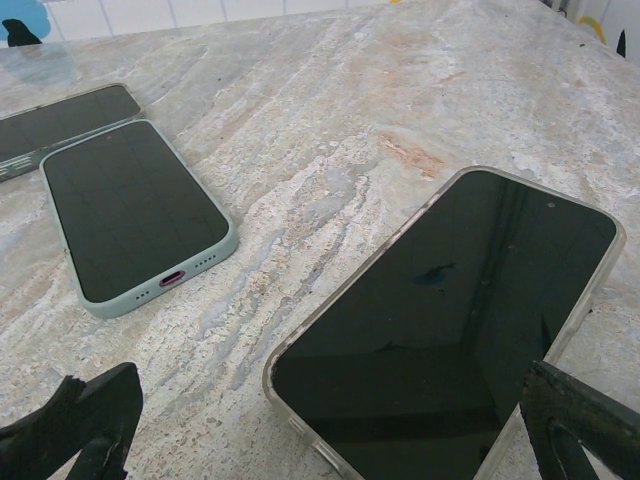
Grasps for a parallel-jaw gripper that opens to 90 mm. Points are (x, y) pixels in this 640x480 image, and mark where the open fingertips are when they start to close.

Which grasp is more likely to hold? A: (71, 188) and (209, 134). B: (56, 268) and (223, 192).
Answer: B

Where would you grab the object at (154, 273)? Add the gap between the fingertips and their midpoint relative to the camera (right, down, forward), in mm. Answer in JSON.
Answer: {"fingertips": [[47, 239], [203, 169]], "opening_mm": 90, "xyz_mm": [-109, -22, 220]}

